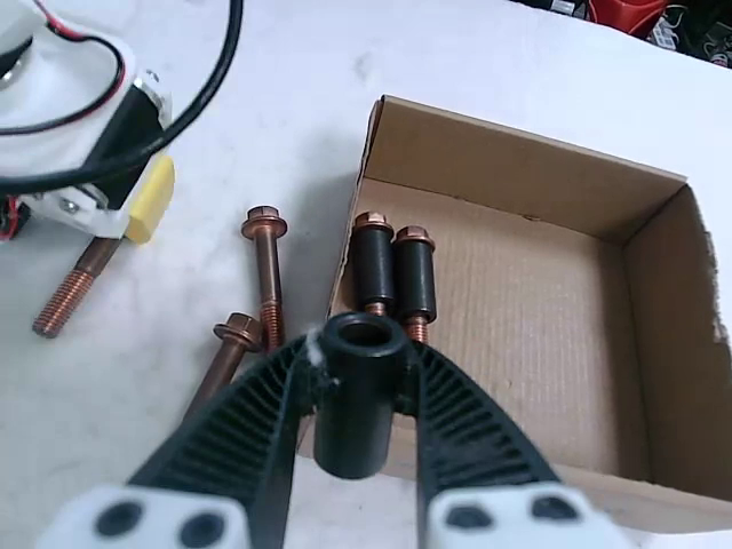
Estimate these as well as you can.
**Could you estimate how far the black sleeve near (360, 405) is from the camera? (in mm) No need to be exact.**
Somewhere near 123 mm.

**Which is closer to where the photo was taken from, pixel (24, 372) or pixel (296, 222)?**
Pixel (24, 372), it seems.

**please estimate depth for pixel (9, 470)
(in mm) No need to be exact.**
Looks like 174 mm.

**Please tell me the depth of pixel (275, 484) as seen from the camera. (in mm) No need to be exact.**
About 90 mm.

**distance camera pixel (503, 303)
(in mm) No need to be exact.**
Estimated at 246 mm.

